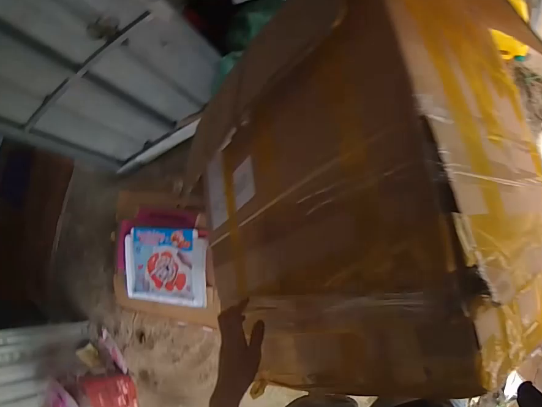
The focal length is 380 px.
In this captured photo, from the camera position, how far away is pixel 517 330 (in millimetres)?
333

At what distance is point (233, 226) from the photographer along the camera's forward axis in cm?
72.8

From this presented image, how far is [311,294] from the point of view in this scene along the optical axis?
1.616 ft

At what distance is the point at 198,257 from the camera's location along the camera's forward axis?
1.48 m

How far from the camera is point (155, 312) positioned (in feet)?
5.36

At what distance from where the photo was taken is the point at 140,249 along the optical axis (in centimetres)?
159.6

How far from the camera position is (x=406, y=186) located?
352 mm

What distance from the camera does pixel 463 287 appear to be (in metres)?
0.29

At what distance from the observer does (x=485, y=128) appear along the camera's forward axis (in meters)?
0.42
